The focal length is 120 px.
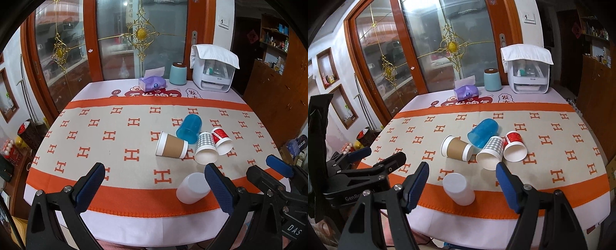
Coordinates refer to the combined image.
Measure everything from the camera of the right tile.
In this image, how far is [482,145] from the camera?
371 millimetres

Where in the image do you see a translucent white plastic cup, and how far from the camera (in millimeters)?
[458, 188], 212 millimeters

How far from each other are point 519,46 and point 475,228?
0.773 meters

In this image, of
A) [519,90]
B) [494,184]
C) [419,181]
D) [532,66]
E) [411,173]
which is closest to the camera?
[419,181]

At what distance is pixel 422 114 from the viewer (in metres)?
0.650

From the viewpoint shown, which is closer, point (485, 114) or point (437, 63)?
point (485, 114)

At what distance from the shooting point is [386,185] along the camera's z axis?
0.267 ft

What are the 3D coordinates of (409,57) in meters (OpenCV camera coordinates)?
(-0.408, -0.579, 0.718)

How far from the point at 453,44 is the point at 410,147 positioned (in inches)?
27.82

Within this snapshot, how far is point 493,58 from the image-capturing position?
678 millimetres

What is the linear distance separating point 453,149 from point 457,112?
0.940ft

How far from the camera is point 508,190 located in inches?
2.92

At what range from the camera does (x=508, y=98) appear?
0.600m

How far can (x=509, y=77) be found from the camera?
0.610 meters

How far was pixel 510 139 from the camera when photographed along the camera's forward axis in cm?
31.8

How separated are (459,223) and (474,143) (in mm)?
255

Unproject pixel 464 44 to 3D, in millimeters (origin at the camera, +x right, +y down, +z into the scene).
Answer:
(14, -598, 634)

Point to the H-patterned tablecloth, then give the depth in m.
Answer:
[548, 154], 0.304 m

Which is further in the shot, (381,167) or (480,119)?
(480,119)
